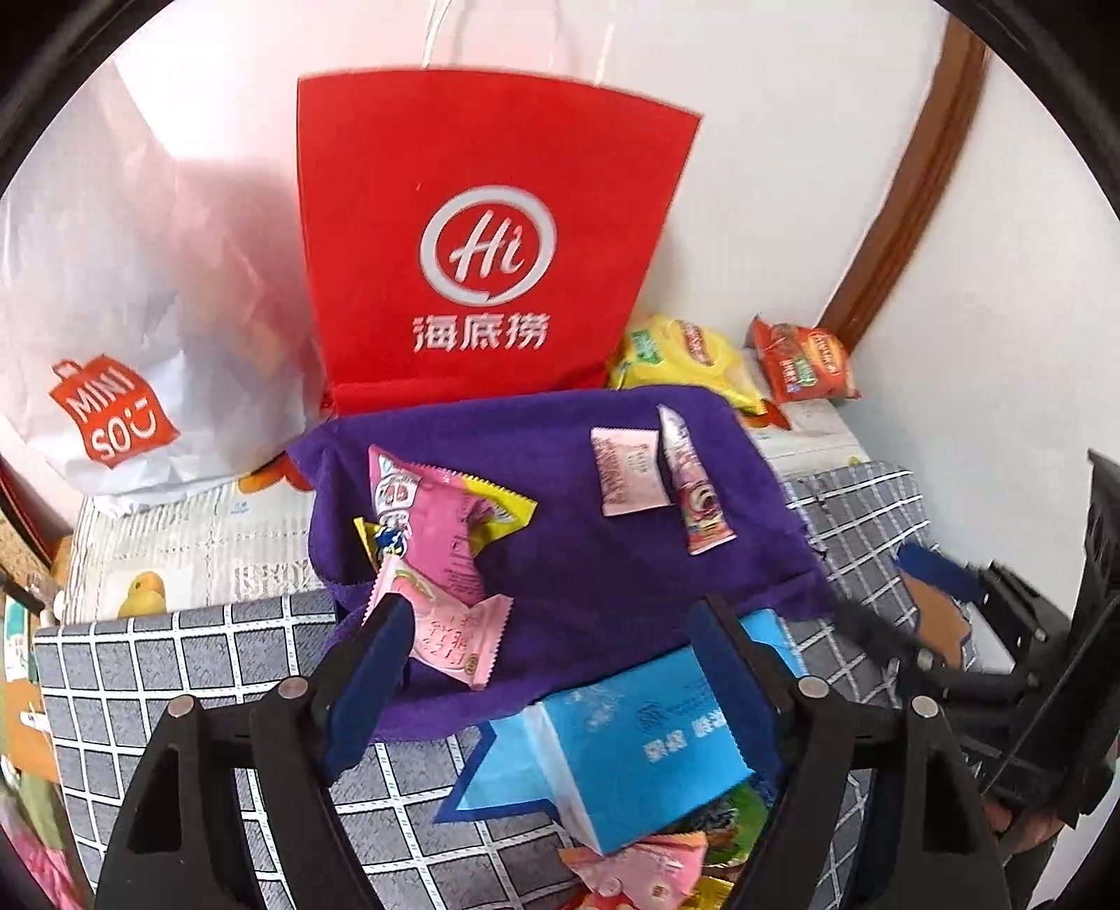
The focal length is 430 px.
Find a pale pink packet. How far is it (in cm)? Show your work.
Position in the image: (631, 484)
Endpoints: (599, 472), (657, 462)
Apparent size = sqrt((657 - 599)^2 + (472 - 462)^2) = 59 px
Actual size ≈ 4.6 cm
Depth = focal length * actual size / apparent size = 430 * 4.6 / 59 = 33.5 cm
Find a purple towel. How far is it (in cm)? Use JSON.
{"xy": [604, 592], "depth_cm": 27.9}
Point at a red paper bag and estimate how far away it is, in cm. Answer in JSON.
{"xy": [484, 219], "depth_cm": 21.7}
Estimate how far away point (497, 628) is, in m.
0.21
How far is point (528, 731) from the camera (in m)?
0.22
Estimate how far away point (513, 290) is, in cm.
26.5
